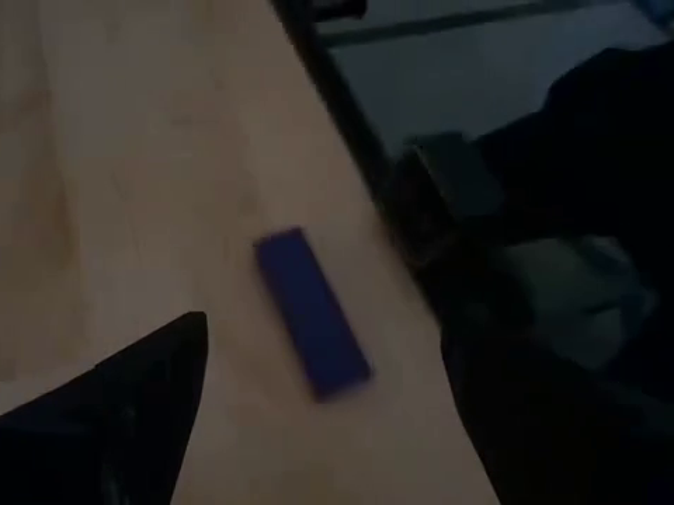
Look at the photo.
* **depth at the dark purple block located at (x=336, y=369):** 18 cm
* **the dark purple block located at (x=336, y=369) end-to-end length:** 7 cm
